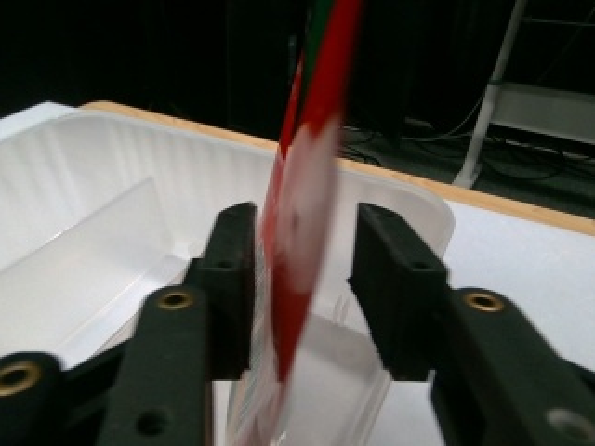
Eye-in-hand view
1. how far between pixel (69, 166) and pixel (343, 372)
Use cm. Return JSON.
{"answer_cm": 20.8}
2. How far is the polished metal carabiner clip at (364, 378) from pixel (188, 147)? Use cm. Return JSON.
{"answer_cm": null}
